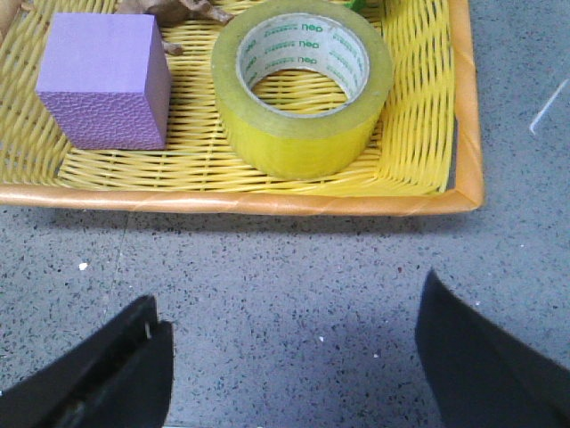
depth from camera for the purple block seen at (103,82)
(in m) Number only.
0.246
What's the forward offset of the yellow basket seen at (398,177) from the fingertips along the tool axis, in m? Number only.
0.162
Where do I need to move, side to side and up and down, to be pointing at the purple block seen at (103,82), in m? Number only. Count left and down as positive.
+0.104, -0.048
Per the end effector's camera, does it need to go up or down to point at the yellow tape roll seen at (319,36)?
up
Forward distance along the approach axis, fingertips to the yellow tape roll seen at (319,36), in m? Number only.
0.222
Give me the side offset to the yellow tape roll seen at (319,36), measured from the fingertips. (in m) Number only. Positive means left.
-0.020
